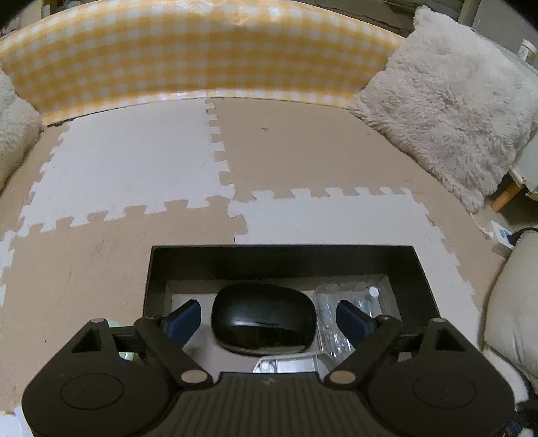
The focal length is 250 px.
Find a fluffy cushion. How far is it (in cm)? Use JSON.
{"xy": [447, 111], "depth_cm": 32.4}
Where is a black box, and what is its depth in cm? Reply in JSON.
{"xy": [282, 260], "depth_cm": 17.6}
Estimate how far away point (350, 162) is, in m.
0.362
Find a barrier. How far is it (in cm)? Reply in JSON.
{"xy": [201, 57], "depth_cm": 34.0}
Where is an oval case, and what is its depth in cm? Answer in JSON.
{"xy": [264, 322], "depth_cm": 16.8}
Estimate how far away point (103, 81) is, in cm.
31.3
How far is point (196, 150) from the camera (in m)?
0.317
